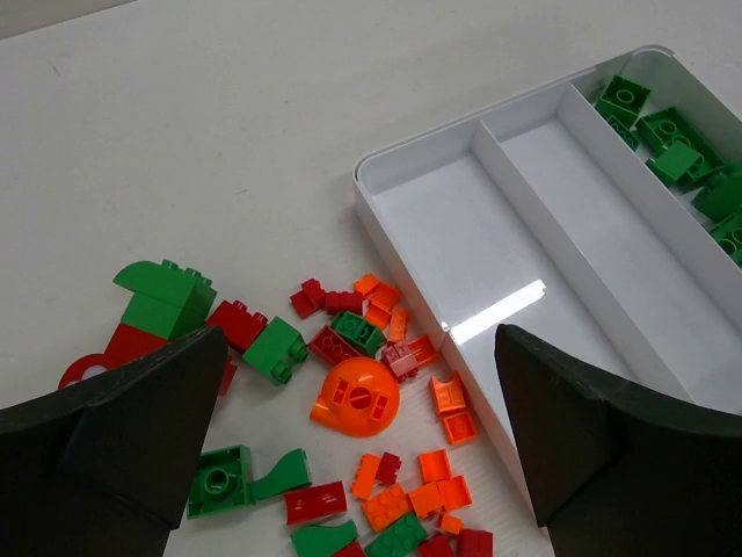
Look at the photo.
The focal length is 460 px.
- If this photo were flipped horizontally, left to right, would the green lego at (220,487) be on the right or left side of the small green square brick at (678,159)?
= right
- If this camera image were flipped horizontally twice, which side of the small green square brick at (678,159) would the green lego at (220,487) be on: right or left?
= left
